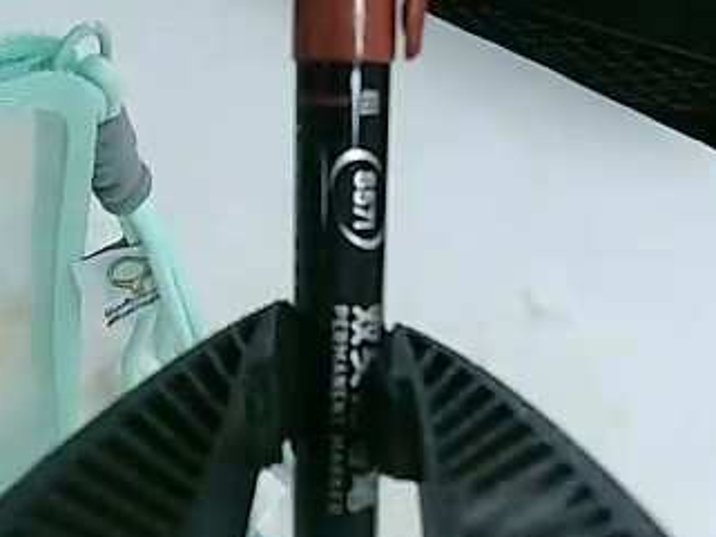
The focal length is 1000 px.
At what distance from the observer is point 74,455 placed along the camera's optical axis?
0.10 m

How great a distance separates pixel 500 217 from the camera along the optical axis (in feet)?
1.66

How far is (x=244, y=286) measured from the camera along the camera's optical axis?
1.480 ft

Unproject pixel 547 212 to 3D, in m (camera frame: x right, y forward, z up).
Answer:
(0.098, 0.515, 0.029)

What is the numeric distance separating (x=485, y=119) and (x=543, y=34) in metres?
0.22

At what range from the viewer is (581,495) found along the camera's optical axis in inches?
3.92

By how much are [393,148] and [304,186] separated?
39.3cm

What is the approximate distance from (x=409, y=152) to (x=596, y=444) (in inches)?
6.85

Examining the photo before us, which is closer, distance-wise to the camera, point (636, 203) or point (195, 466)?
point (195, 466)

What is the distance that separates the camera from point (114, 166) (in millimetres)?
264

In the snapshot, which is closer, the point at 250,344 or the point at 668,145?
the point at 250,344

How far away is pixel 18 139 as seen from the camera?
238mm

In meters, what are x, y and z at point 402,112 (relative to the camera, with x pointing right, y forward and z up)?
(0.024, 0.534, 0.084)

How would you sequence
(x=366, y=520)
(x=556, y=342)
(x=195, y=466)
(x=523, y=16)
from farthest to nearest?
(x=523, y=16), (x=556, y=342), (x=366, y=520), (x=195, y=466)

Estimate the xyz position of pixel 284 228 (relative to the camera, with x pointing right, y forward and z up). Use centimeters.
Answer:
(-3.5, 47.4, 1.9)

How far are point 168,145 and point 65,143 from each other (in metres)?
0.24

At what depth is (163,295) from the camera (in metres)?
0.31

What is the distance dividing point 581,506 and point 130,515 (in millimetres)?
42

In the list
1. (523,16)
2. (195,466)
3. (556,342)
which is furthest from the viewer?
(523,16)

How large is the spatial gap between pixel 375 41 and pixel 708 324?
16.14 inches

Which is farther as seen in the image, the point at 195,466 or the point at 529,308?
the point at 529,308

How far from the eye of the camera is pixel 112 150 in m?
0.26

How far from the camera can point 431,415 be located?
114 millimetres
